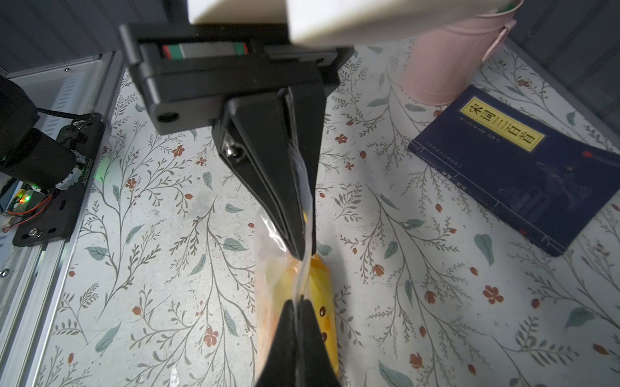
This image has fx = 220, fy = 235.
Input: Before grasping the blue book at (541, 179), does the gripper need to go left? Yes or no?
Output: no
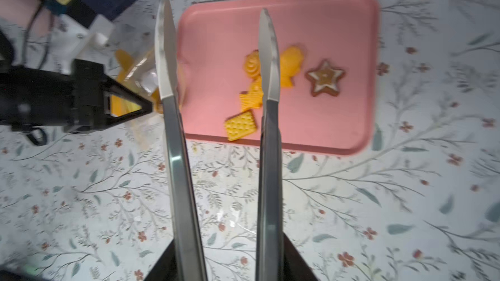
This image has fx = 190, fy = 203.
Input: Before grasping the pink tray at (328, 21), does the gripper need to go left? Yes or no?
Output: no
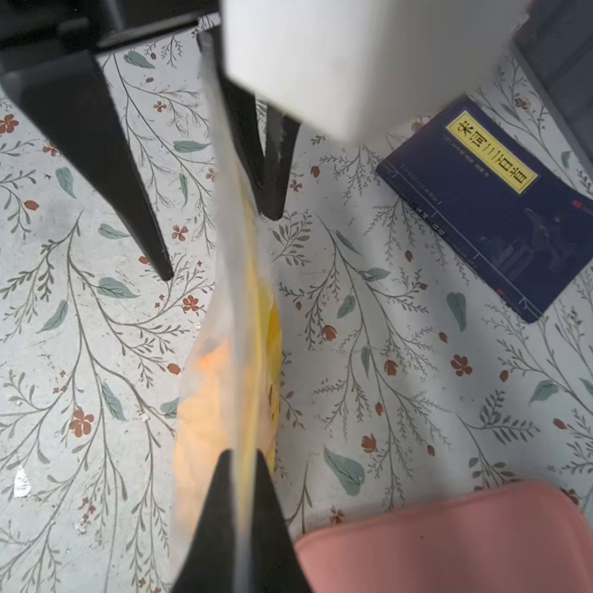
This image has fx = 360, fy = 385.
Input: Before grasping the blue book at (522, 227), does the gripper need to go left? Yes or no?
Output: no
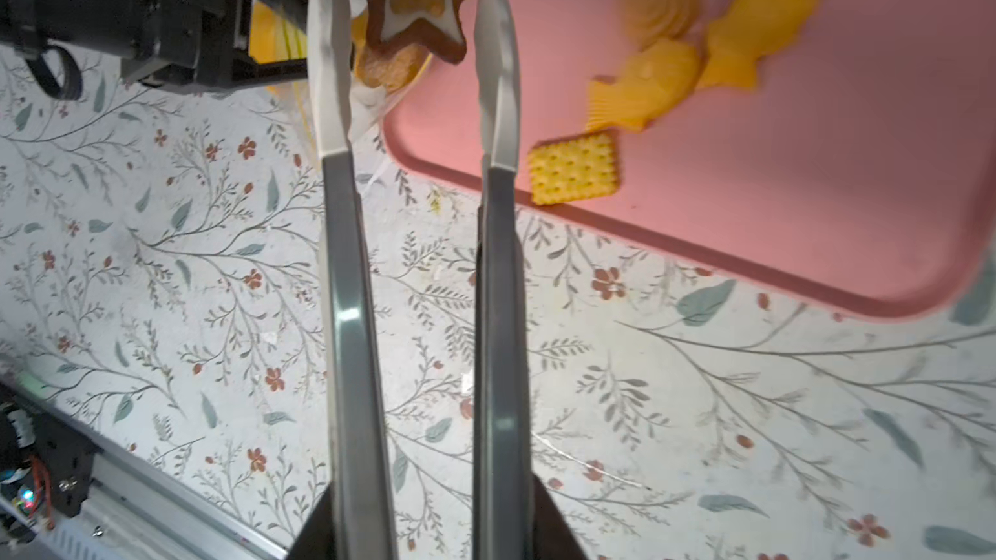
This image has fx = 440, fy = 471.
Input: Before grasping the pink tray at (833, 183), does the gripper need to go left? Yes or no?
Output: no
